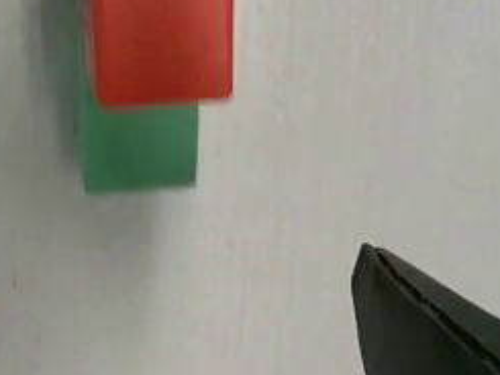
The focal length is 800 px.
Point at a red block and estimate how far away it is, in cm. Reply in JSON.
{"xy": [160, 9], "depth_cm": 16.4}
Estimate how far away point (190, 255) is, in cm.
25.3
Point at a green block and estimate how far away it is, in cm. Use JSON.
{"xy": [133, 147], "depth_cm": 20.5}
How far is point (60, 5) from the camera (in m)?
0.217
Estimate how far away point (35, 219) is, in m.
0.238
